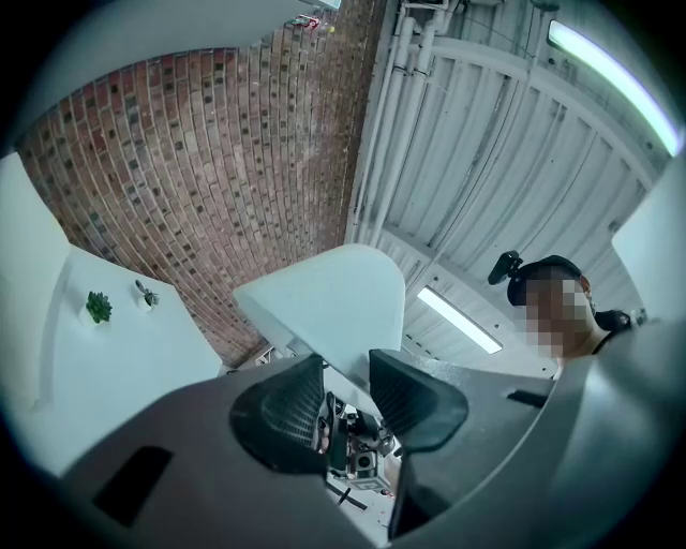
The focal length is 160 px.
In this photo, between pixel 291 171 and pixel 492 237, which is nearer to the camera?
pixel 291 171

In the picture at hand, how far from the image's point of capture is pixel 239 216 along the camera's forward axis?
38.04 inches

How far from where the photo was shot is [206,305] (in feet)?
3.624

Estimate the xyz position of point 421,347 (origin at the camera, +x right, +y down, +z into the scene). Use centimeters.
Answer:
(158.7, 160.9, 302.3)

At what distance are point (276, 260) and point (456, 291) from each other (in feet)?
7.271

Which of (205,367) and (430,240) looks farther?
(430,240)

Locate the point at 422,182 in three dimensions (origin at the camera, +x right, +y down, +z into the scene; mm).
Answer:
(835, -955, 1536)

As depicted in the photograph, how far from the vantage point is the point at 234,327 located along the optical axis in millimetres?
1521

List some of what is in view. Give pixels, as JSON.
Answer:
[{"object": "small plant", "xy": [99, 307]}, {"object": "shade", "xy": [321, 305]}]

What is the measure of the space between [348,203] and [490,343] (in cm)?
237.9

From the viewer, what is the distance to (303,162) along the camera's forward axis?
108.7 centimetres

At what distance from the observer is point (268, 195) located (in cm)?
104.8

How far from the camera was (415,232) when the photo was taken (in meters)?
1.924

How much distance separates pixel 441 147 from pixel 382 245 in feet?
4.887

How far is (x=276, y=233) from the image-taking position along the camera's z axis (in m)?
1.315

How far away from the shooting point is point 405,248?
1.879 m

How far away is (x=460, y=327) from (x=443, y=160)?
1.849 meters
